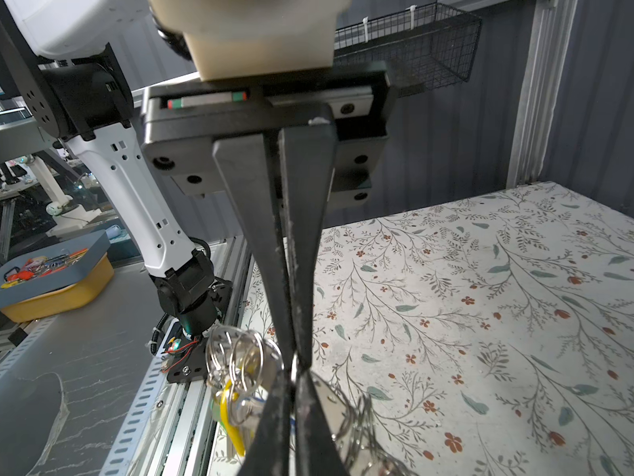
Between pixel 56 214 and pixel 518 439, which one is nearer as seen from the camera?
pixel 518 439

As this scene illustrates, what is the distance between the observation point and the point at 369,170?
13.9 cm

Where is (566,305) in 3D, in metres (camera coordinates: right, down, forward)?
(0.340, 0.086, 0.400)

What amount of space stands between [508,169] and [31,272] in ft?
4.172

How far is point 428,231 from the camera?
59.6 centimetres

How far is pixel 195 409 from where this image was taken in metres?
0.363

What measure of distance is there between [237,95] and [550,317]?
1.552 ft

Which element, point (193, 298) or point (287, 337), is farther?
point (193, 298)

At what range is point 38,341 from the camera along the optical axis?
20.91 inches

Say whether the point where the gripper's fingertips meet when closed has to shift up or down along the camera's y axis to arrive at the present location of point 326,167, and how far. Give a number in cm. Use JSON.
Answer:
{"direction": "up", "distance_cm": 7.2}

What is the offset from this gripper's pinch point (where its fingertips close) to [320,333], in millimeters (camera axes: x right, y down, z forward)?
(12, 94, 336)

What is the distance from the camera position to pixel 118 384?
0.412 metres

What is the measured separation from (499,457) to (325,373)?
193 mm

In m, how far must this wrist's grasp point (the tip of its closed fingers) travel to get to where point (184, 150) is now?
0.088

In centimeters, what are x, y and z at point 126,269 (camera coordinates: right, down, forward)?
(-54.3, 8.3, 71.4)

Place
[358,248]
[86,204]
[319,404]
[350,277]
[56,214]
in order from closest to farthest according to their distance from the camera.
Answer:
[319,404] < [350,277] < [358,248] < [56,214] < [86,204]

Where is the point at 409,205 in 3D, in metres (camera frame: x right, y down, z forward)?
(0.251, -0.085, 0.758)

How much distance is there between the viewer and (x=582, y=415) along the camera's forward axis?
11.75 inches

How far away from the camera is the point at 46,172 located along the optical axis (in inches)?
38.23

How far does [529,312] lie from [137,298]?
741 millimetres

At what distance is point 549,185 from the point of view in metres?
0.649

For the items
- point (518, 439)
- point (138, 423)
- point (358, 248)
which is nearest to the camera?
point (518, 439)

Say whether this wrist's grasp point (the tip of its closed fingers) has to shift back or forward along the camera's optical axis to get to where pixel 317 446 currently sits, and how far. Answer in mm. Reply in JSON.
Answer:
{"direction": "back", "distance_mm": 31}

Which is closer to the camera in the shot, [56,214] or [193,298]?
[193,298]

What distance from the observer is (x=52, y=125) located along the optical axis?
27.0 cm

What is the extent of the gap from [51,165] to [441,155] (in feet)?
4.530

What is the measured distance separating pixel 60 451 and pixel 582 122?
104.0 centimetres
